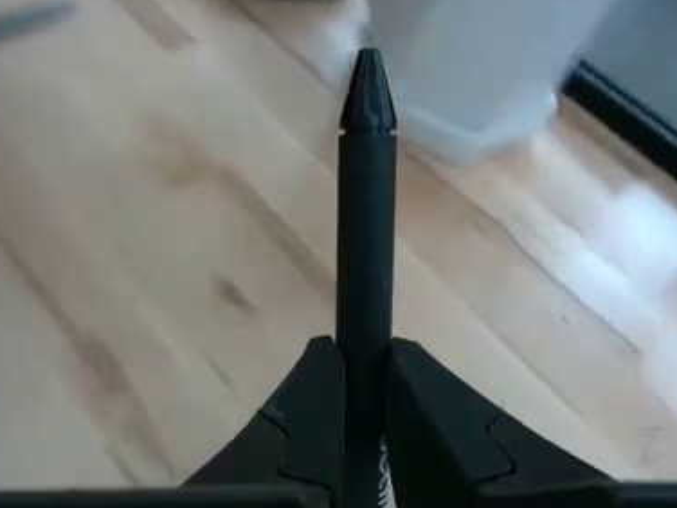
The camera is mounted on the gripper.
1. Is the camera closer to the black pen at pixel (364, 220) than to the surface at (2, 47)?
yes
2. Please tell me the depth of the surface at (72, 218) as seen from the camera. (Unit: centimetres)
28.9 centimetres
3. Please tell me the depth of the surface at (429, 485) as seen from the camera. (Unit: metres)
0.072 metres
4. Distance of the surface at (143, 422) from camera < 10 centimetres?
no
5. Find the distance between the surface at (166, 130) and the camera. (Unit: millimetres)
330 millimetres
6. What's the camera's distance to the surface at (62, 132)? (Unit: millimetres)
317 millimetres
